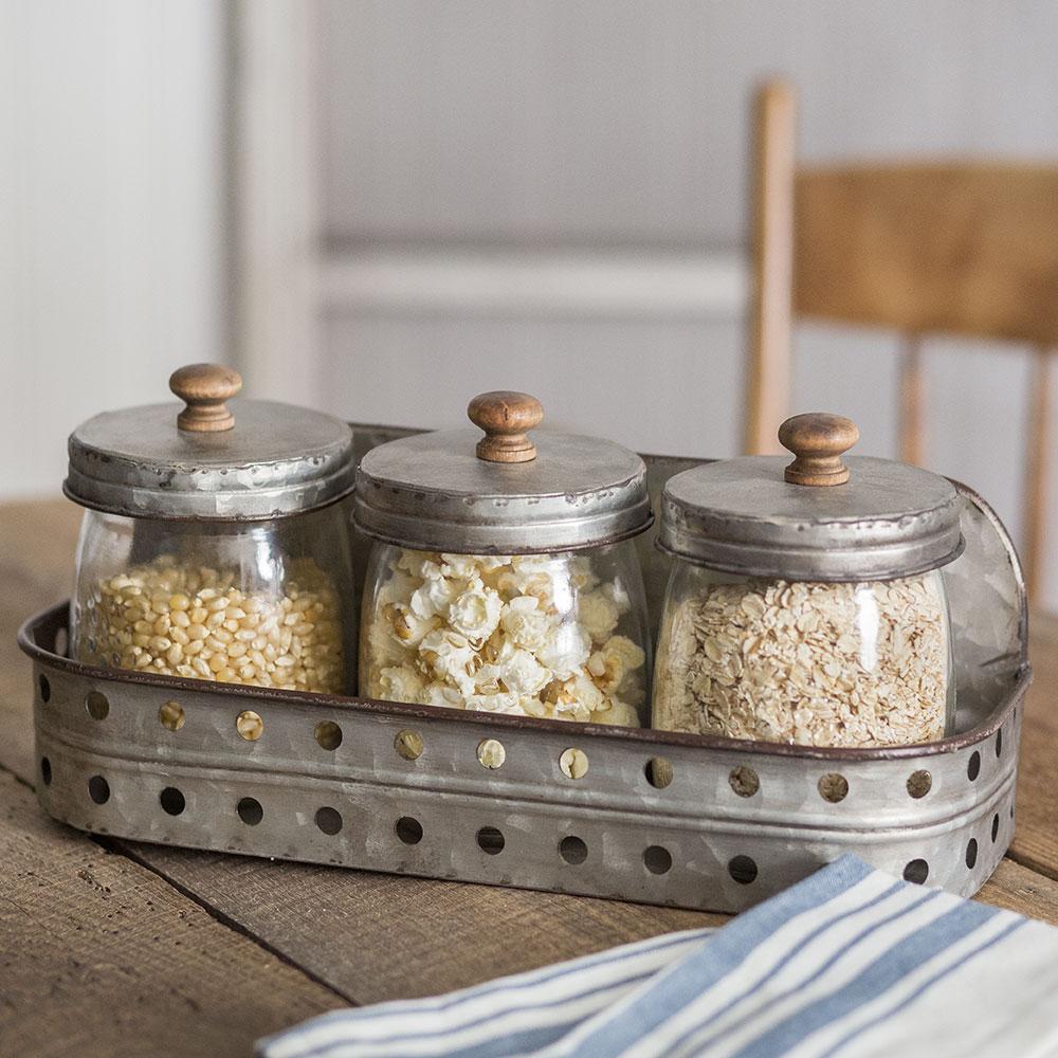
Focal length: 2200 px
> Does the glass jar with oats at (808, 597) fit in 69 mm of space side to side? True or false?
false
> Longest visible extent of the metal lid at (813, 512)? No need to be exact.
105 mm
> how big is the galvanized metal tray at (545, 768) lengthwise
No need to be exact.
362 mm
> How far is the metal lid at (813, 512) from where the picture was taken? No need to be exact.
776 mm
